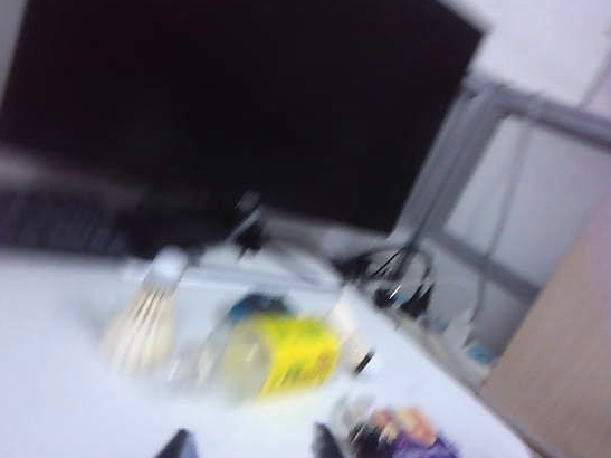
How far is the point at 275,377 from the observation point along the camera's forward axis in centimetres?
41.4

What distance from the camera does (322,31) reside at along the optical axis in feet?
1.877

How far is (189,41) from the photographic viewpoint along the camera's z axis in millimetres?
503

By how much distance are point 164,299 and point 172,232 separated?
217 mm

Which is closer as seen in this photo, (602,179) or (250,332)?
(250,332)

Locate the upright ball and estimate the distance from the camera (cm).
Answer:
(145, 321), 40.4 cm

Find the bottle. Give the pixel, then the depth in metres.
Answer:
(274, 354), 0.407 metres

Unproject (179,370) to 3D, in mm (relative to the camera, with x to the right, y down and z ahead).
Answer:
(-106, 119, 424)

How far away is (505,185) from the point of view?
936mm

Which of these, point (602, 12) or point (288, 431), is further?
point (602, 12)

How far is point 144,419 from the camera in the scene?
1.185 ft

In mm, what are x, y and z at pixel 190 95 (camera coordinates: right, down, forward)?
(-119, -138, 529)

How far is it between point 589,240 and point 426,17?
35.8cm

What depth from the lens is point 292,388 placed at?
1.442 ft

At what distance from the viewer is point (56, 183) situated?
591 mm

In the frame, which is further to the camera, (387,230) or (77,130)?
(387,230)

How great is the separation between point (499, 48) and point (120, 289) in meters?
0.789

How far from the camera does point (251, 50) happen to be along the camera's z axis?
21.25 inches

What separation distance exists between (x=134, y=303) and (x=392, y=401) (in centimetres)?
27.8
